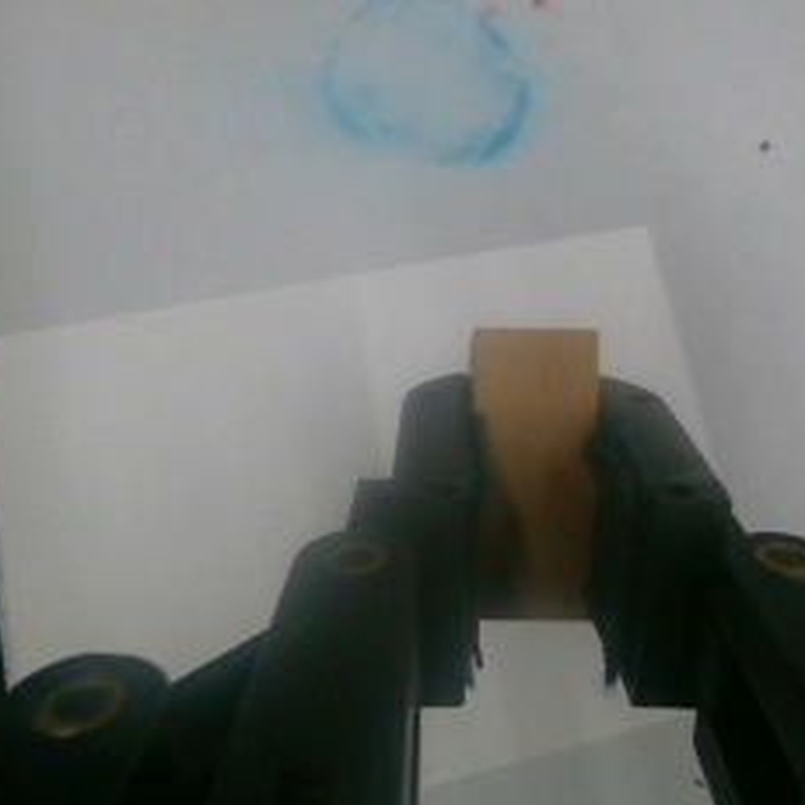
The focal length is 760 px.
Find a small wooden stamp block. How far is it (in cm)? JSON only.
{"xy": [530, 460], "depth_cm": 9.6}
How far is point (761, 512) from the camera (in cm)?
16.7
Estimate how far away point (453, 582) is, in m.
0.078
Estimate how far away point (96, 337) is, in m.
0.157
